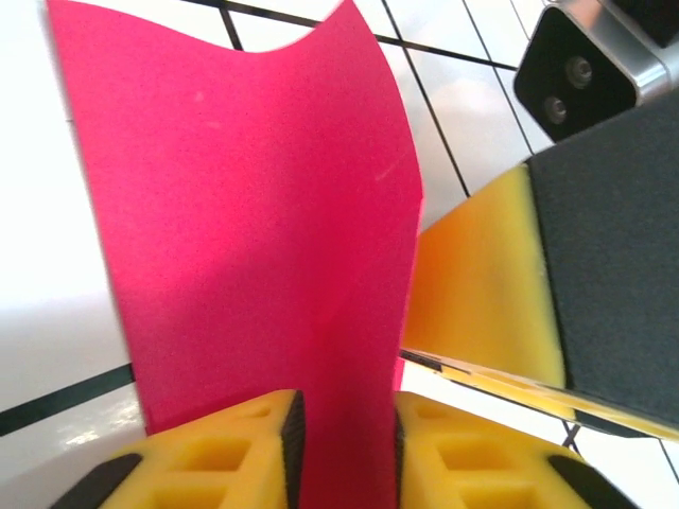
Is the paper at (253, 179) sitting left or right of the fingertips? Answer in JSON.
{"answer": "left"}
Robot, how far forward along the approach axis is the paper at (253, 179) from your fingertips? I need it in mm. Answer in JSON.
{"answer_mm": 47}
